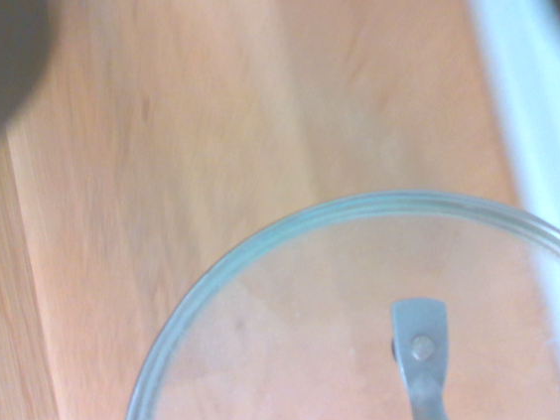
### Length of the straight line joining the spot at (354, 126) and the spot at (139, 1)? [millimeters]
The distance is about 138 millimeters.

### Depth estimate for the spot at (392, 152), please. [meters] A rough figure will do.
It's roughly 0.32 meters from the lens.

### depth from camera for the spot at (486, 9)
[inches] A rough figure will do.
Estimated at 13 inches.

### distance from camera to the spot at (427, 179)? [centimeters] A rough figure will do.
The spot at (427, 179) sits about 32 centimeters away.

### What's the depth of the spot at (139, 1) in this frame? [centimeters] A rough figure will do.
Maybe 34 centimeters.

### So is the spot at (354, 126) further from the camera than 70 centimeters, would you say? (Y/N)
N

